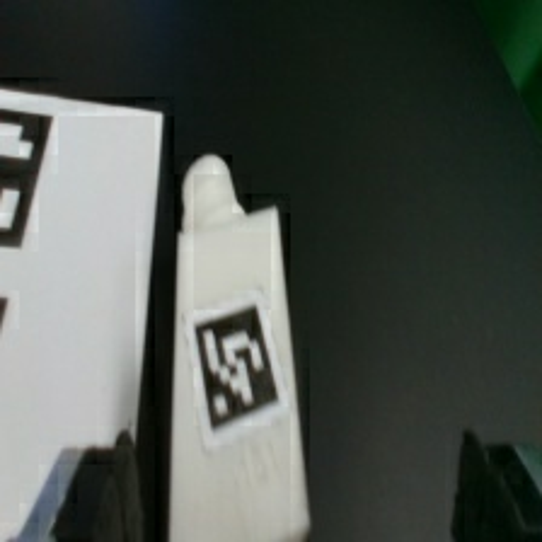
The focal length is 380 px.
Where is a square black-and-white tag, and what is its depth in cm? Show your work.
Location: (240, 385)
Endpoints: (196, 375), (277, 361)
Span in the image = √((277 - 196)² + (375 - 361)²) = 82 px
Actual span ≈ 2.3 cm
Depth = focal length × actual span / span in the image = 380 × 2.3 / 82 = 10.7 cm
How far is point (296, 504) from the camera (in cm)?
9.8
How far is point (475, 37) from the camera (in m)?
0.302
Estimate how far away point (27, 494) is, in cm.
11.9
